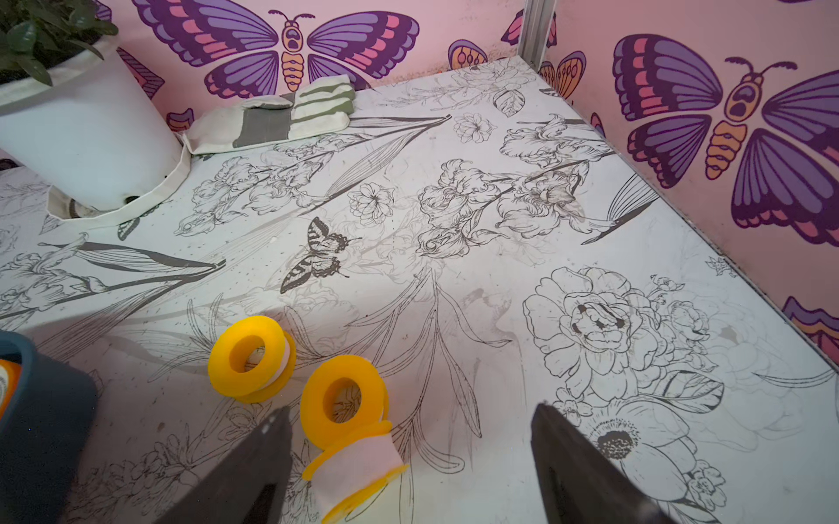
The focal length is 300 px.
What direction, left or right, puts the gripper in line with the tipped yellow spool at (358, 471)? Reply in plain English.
The tipped yellow spool at (358, 471) is positioned to the gripper's left.

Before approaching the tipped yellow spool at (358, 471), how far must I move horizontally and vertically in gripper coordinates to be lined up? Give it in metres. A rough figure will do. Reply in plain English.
The alignment correction needed for the tipped yellow spool at (358, 471) in the tool frame is 0.03 metres left and 0.08 metres down.

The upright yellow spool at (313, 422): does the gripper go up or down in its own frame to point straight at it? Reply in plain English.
In the tool frame, pointing straight at the upright yellow spool at (313, 422) requires the gripper to move down.

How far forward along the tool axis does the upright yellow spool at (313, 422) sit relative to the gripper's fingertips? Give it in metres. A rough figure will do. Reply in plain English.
Along the gripper's pointing direction, the upright yellow spool at (313, 422) lies ahead of the fingertips by 0.07 metres.

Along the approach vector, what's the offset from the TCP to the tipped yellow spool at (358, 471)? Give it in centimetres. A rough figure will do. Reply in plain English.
Along where the gripper points, the separation between its tips and the tipped yellow spool at (358, 471) is 3 centimetres.

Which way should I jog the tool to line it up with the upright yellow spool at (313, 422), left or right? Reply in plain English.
In this image, the upright yellow spool at (313, 422) sits on the gripper's left.

